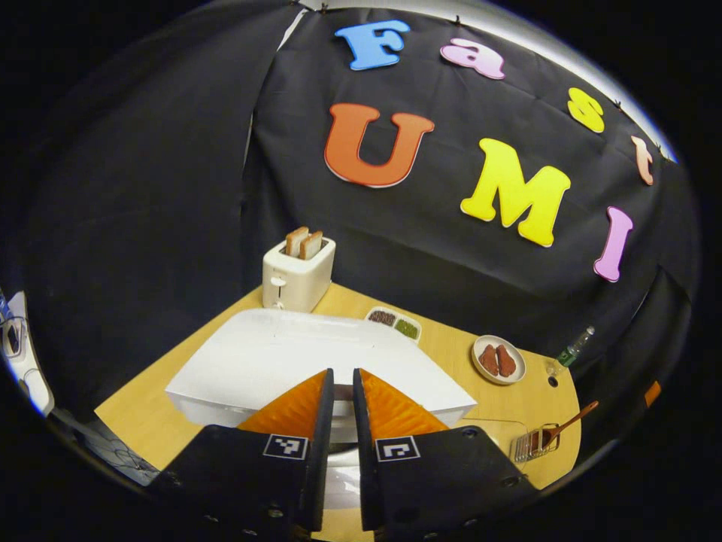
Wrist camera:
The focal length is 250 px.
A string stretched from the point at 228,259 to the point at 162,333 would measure 384 mm.
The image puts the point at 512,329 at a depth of 708 mm.
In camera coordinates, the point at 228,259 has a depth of 740 mm.
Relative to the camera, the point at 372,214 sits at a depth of 670 mm.
